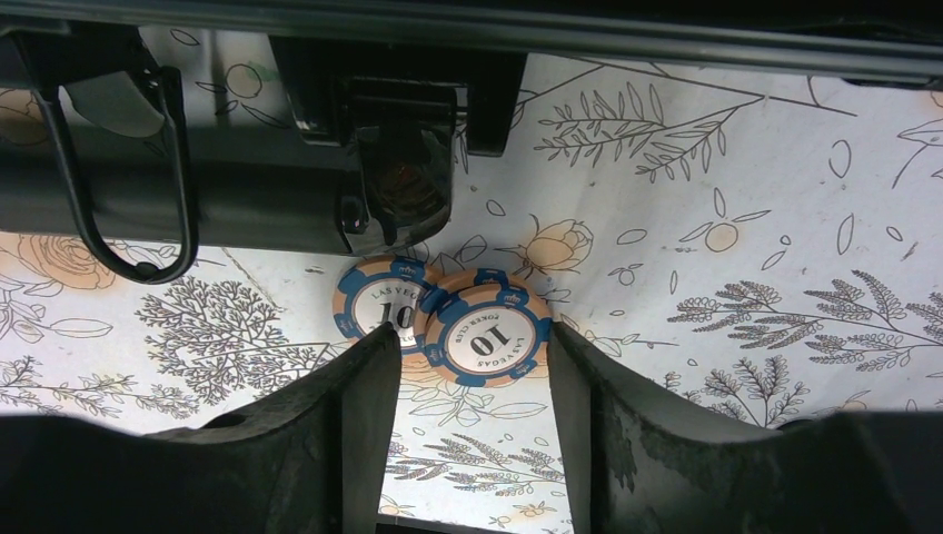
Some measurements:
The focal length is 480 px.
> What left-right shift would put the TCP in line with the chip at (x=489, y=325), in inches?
0.2 inches to the right
